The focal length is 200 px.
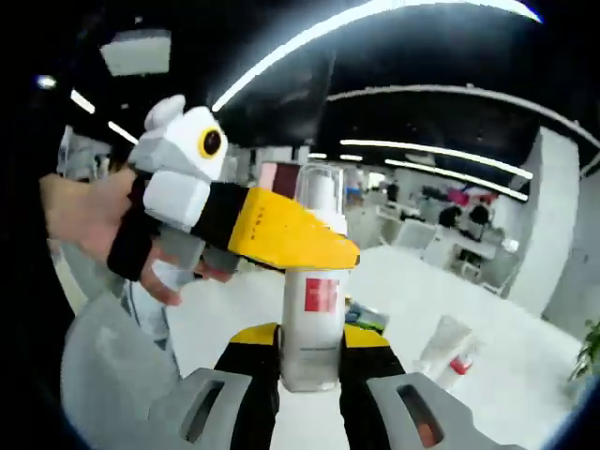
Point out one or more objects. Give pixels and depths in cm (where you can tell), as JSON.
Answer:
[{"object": "white tube", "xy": [448, 349], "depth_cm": 21.0}, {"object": "pump bottle", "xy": [311, 319], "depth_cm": 8.5}, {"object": "white table", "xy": [525, 394]}]

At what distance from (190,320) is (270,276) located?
315 mm

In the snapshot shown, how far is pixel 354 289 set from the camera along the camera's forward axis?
638 millimetres

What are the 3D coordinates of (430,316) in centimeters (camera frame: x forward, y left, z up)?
(51.4, -37.9, -26.0)

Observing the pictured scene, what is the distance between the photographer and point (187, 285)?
0.475 metres

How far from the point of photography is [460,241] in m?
1.994

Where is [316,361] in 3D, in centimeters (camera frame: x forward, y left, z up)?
(7.9, -0.2, -5.9)

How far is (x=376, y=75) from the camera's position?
2137 mm

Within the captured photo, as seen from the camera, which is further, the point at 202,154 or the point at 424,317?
the point at 424,317

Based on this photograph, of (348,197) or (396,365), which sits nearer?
(396,365)

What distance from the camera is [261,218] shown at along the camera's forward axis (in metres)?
0.069

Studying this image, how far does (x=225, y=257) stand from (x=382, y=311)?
51.2cm

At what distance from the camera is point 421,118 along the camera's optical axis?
284.3 centimetres

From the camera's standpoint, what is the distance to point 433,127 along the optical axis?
115.20 inches

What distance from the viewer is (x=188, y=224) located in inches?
2.63

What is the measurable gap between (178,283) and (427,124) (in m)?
4.232

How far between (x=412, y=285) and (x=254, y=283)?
600 millimetres

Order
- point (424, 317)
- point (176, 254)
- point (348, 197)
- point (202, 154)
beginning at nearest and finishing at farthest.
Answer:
point (176, 254) < point (202, 154) < point (424, 317) < point (348, 197)
